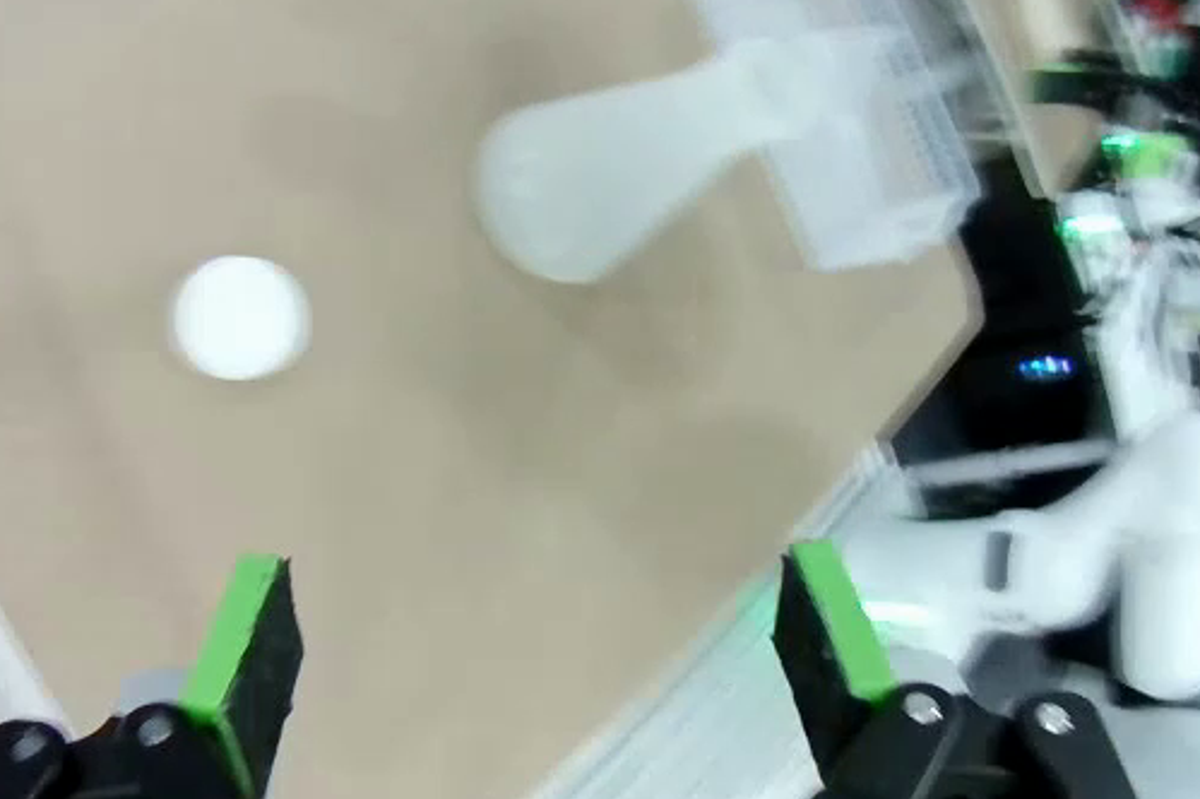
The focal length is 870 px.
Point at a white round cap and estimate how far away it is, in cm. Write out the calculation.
Location: (241, 311)
Edges: (240, 256), (240, 379)
Apparent size = 379 − 256 = 123 px
True size ≈ 5.4 cm
Distance = focal length × true size ÷ apparent size = 870 × 5.4 ÷ 123 = 38.2 cm
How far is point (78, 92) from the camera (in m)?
0.34
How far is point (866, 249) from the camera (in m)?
0.62
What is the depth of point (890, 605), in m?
0.77
